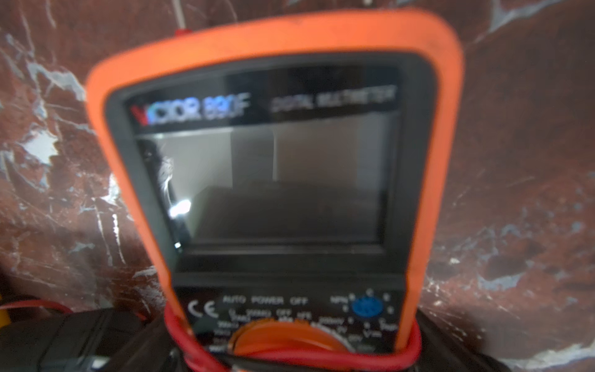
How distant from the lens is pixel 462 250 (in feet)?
0.318

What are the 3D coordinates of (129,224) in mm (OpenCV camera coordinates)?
(-89, 20, 116)

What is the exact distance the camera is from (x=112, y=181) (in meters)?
0.107

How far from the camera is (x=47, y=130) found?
10.2 cm

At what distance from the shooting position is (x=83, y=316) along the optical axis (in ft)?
0.347

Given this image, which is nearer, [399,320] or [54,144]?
[399,320]

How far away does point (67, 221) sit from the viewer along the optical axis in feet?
0.395

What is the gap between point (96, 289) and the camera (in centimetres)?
13.8

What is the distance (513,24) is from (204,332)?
0.136m

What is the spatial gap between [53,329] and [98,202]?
0.189ft

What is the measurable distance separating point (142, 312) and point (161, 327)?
95 mm

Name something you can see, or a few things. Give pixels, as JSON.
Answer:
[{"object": "orange multimeter", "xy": [273, 42]}]

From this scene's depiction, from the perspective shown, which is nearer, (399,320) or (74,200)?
(399,320)

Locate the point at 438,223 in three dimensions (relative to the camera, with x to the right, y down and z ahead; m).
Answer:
(0.067, 0.015, 0.094)

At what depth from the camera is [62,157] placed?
0.106 m

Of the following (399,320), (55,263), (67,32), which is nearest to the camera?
(399,320)

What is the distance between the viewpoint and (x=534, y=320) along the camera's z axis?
0.346 feet

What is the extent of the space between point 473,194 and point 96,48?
0.546 feet
